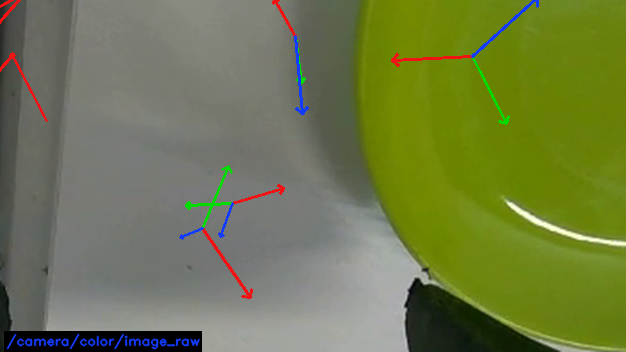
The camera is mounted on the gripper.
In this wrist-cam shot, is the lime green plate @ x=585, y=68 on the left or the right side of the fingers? Right, judging by the image.
